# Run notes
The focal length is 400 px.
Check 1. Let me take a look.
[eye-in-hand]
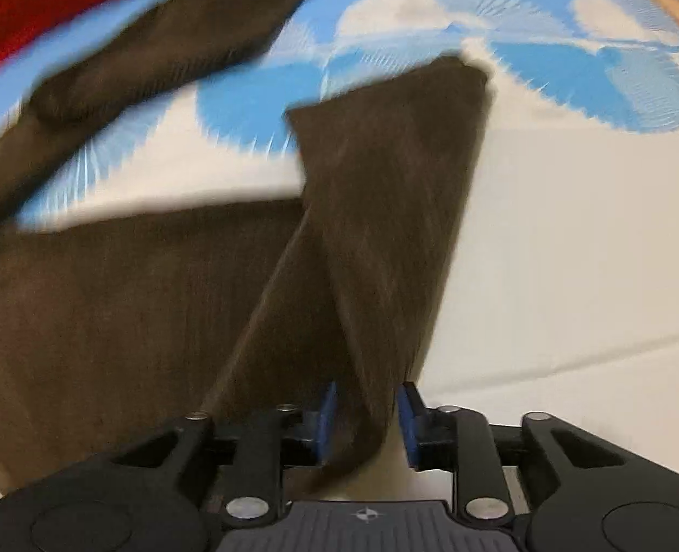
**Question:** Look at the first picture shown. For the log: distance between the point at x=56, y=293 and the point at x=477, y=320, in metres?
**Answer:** 0.285 metres.

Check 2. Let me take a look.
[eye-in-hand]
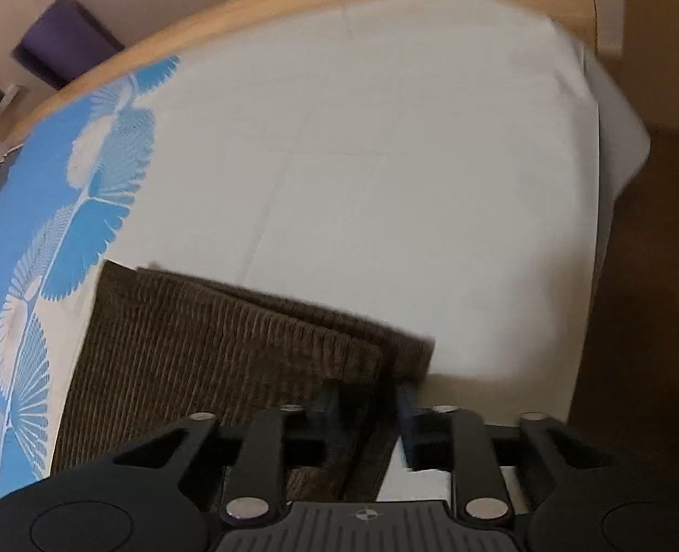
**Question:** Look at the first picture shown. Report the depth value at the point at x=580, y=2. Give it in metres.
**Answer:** 0.362 metres.

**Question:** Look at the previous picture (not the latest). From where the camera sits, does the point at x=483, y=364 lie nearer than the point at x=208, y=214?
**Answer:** Yes.

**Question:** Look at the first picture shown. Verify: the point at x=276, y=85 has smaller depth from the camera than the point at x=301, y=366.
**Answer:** No.

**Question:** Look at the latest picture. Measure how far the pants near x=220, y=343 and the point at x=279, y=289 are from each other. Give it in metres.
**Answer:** 0.044 metres.

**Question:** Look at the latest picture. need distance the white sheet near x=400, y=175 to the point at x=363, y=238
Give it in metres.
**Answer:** 0.043 metres.

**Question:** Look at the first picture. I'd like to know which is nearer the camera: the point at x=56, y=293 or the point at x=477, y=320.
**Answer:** The point at x=477, y=320.

